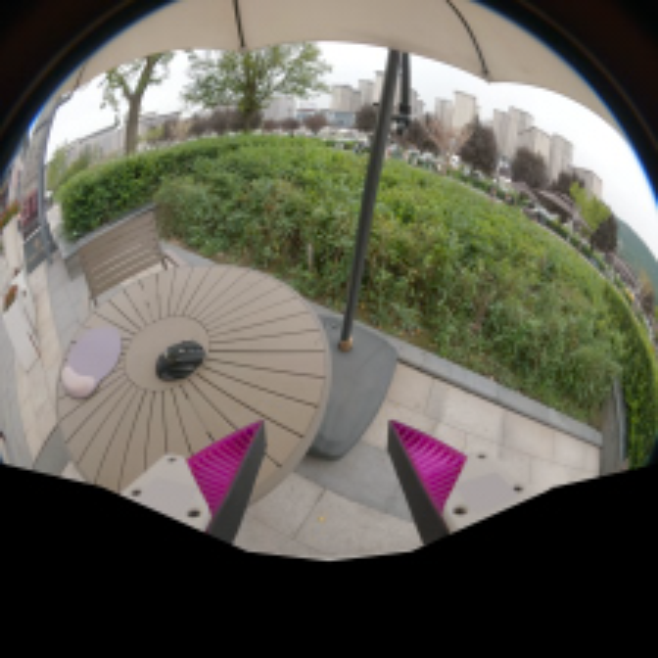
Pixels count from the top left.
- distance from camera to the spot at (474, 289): 1.57 m
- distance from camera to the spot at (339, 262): 1.85 m
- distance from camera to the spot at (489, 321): 1.61 m
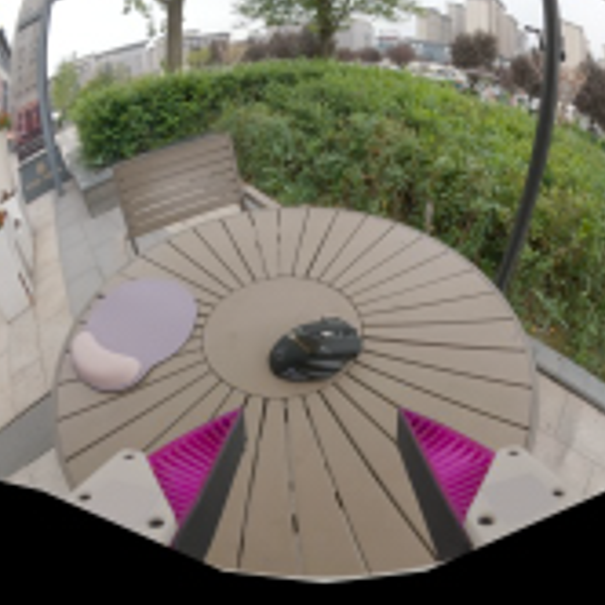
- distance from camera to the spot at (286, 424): 0.38 m
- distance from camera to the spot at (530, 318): 1.42 m
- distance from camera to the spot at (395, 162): 1.89 m
